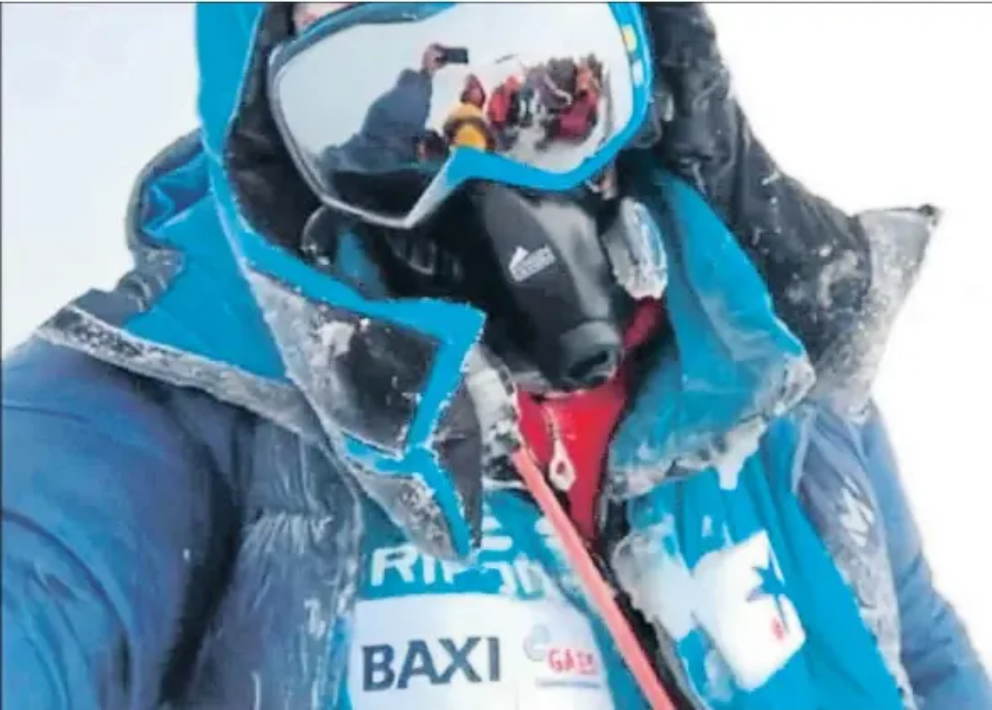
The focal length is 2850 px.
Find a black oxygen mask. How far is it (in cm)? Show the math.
Position in the image: (552, 284)
Edge pixels: (501, 186), (601, 383)
Span in pixels = √((601 - 501)² + (383 - 186)²) = 221 px
Physical span ≈ 11.0 cm
Depth = focal length × physical span / span in pixels = 2850 × 11.0 / 221 = 141.9 cm
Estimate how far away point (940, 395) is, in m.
1.670
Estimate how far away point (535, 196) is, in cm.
141.5
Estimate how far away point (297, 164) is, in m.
1.397
